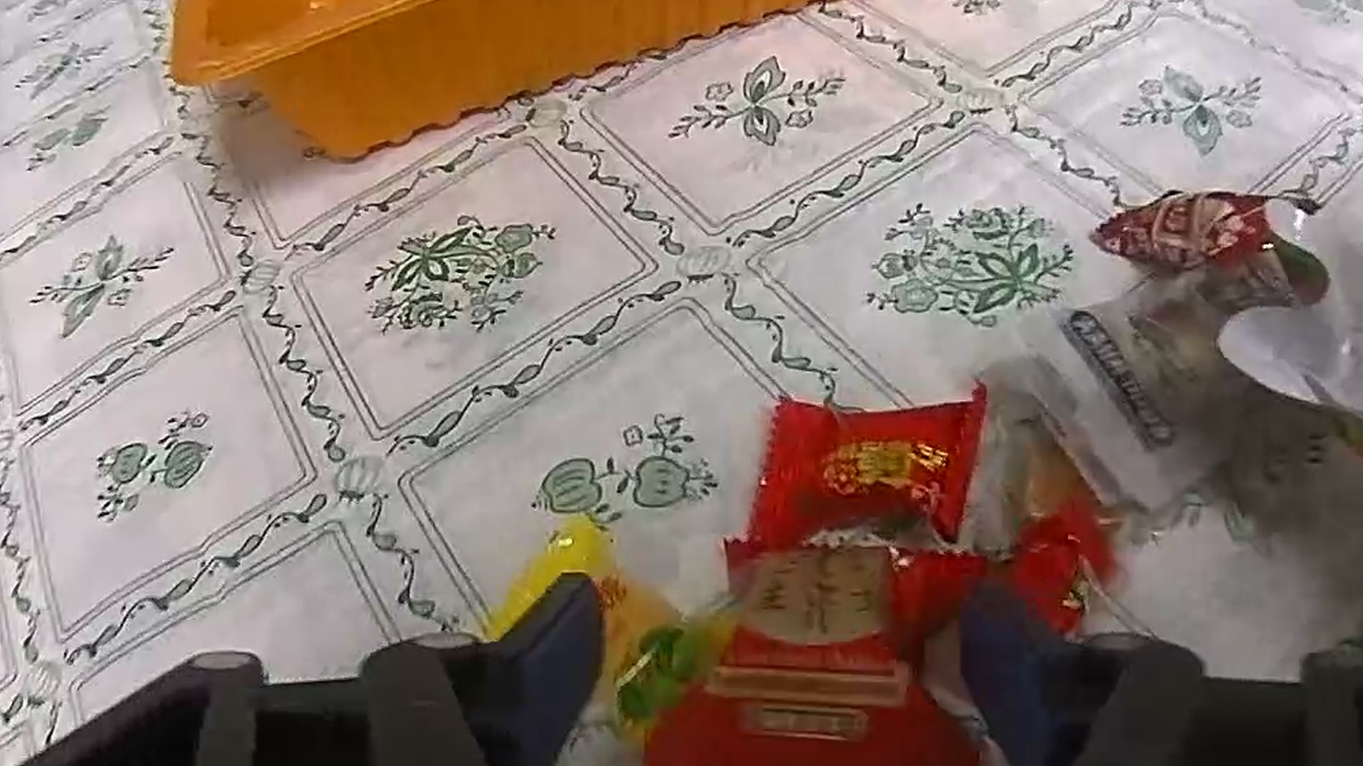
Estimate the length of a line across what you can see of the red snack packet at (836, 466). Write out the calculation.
Physical size ≈ 4.4 cm
Edges: (762, 470), (974, 461)
Size in the image = √((974 - 762)² + (470 - 461)²) = 212 px
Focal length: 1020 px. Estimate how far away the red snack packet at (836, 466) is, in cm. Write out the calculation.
Distance from the camera = focal length × physical size / size in the image = 1020 × 4.4 / 212 = 21.2 cm
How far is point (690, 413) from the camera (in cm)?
23.2
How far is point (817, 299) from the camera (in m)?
0.251
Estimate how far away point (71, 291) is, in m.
0.274
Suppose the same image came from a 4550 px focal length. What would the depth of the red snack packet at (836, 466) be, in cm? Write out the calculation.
Distance from the camera = focal length × physical size / size in the image = 4550 × 4.4 / 212 = 94.4 cm
